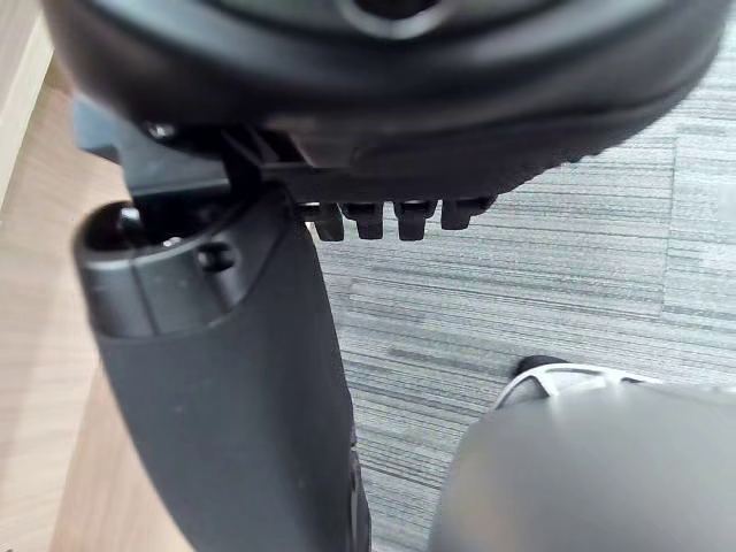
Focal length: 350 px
Query: Range to point x=637, y=491? I need it in m.
Result: about 0.091 metres
Query: what depth is point x=415, y=327 at
I need it in m.
Result: about 0.583 metres
Query: what depth is point x=421, y=421 at
I need it in m.
Result: about 0.551 metres
